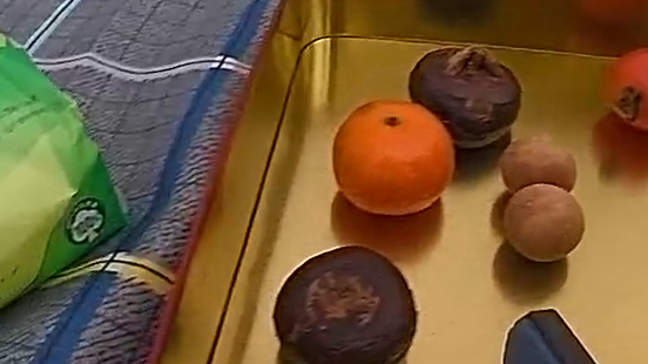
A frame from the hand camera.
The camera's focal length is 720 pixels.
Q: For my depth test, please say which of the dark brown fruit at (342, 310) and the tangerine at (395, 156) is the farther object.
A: The tangerine is deeper.
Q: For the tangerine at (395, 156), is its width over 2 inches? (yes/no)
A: no
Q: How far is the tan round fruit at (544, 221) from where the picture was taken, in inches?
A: Somewhere near 7.9 inches.
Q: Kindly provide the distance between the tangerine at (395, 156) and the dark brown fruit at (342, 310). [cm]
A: 5.6 centimeters or so.
